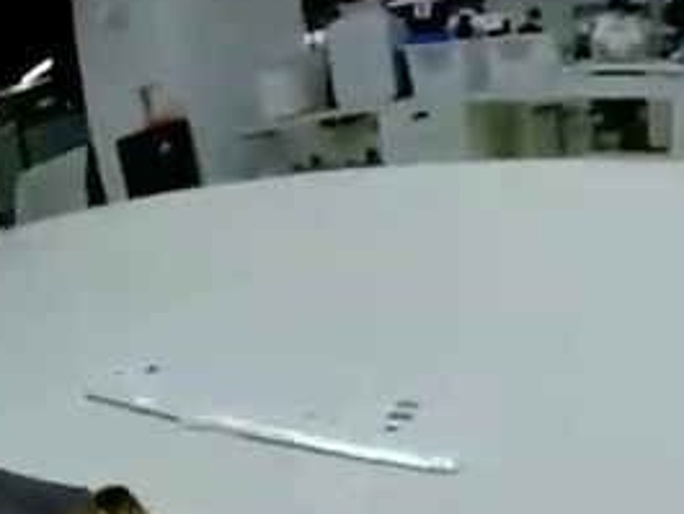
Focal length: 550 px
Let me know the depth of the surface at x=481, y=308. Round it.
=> 0.3 meters
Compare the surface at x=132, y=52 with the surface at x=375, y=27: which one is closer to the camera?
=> The surface at x=375, y=27
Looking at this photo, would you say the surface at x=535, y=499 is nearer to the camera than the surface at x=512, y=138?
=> Yes
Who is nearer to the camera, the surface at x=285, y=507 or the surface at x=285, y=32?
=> The surface at x=285, y=507
